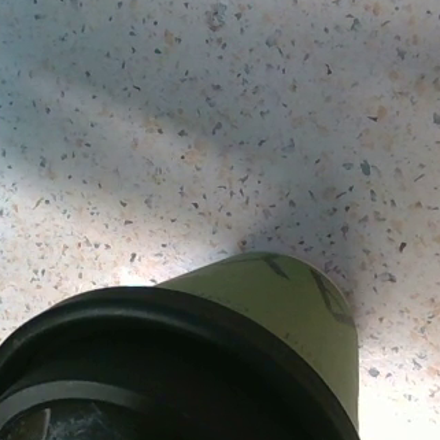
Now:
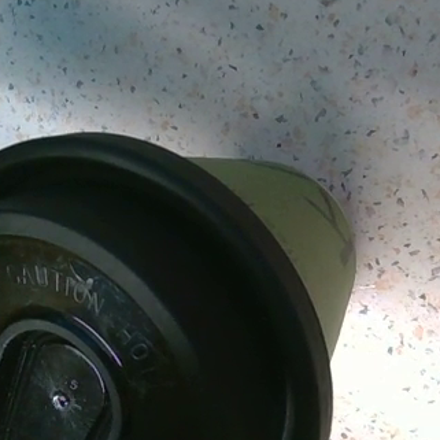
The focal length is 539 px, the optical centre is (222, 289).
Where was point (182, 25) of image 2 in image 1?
[89, 51]
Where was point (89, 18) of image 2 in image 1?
[4, 46]
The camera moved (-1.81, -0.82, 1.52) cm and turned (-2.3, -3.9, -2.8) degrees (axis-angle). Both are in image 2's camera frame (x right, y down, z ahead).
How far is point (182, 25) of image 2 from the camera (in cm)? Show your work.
Same point in image 1: (89, 51)
Lens distortion: small
Corrected for the turn = (89, 51) rotated by (2.3, 3.9, 2.8) degrees = (137, 23)
Disparity in x = 137 − 182 = -45 px
Pixels from centre = 137 − 222 = -85 px
Depth = (focal length × move right − pixels from centre × move ahead) ÷ disparity = (539 × (-1.81) − (-85) × 1.52) ÷ (-45) = (-975.59 − (-129.2)) ÷ (-45) = -846.39 ÷ (-45) = 18.8 cm
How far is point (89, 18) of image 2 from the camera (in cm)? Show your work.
Same point in image 1: (4, 46)
Lens distortion: small
Corrected for the turn = (4, 46) rotated by (2.3, 3.9, 2.8) degrees = (54, 16)
Disparity in x = 54 − 89 = -35 px
Pixels from centre = 54 − 222 = -168 px
Depth = (focal length × move right − pixels from centre × move ahead) ÷ disparity = (539 × (-1.81) − (-168) × 1.52) ÷ (-35) = (-975.59 − (-255.36)) ÷ (-35) = -720.23 ÷ (-35) = 20.6 cm
